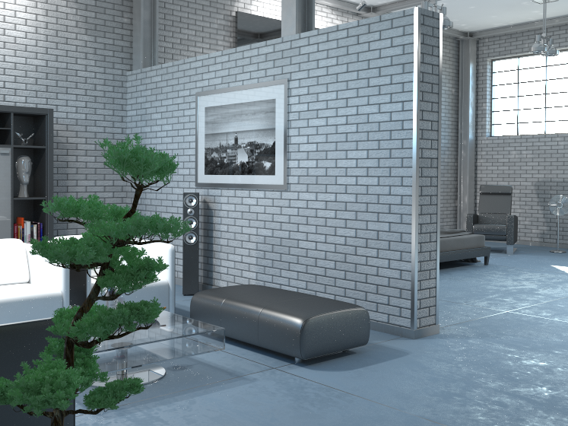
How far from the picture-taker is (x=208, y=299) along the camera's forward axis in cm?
508

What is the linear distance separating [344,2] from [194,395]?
814 centimetres

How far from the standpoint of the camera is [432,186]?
5.19m

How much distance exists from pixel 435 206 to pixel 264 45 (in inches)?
92.1

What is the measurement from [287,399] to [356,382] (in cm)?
52

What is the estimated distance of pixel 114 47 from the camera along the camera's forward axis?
8.25 m

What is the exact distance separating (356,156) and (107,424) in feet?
9.82

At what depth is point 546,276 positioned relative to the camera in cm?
837

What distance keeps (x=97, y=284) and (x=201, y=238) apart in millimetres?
5192

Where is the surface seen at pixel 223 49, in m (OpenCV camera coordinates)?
(-0.83, -2.28, 9.31)

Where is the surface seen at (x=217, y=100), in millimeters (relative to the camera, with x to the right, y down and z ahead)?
(-687, -1154, 6918)

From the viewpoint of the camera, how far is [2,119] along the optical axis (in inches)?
280

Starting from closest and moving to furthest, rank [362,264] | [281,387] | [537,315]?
1. [281,387]
2. [362,264]
3. [537,315]

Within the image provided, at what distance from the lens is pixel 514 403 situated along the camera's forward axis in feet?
12.1

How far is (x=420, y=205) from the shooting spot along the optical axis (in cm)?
511

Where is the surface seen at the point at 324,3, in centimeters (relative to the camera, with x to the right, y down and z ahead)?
(62, -322, 1025)

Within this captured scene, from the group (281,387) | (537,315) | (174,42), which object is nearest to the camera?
(281,387)

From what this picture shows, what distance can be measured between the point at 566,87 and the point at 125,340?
1033 centimetres

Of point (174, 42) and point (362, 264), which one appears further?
point (174, 42)

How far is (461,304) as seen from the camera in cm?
650

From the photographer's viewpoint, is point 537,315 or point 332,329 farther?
point 537,315

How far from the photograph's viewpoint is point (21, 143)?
7359 mm

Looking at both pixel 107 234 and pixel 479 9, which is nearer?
pixel 107 234
